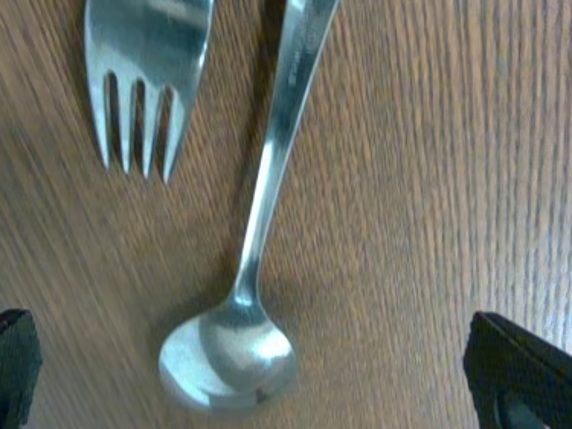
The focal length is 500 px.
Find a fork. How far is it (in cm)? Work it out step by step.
Location: (148, 26)
Opposite edges: (84, 17), (210, 35)
Apparent size = √((210 − 84)² + (35 − 17)²) = 127 px
Physical size ≈ 2.7 cm
Distance from the camera = focal length × physical size ÷ apparent size = 500 × 2.7 ÷ 127 = 10.6 cm
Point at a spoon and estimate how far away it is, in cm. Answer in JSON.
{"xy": [266, 187], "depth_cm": 13.4}
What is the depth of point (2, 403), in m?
0.084
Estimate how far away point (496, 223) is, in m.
0.135
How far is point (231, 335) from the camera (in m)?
0.157
